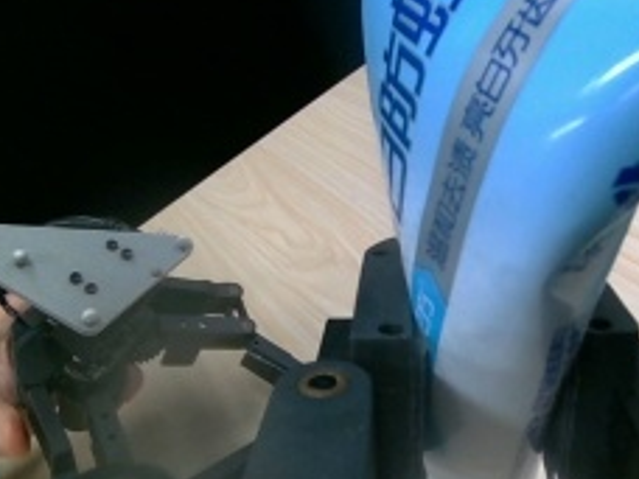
point-to-point distance the tube at (x=508, y=124)–the spot at pixel (x=427, y=427) (centimetres): 5
lens-to-tube at (x=508, y=124) distance (centimetres): 6
the spot at pixel (x=270, y=446) depth estimate (centimetres): 6
estimated depth of the spot at pixel (x=304, y=312) (centimetres): 40
lens-to-spot at pixel (x=35, y=323) distance (centimetres): 27
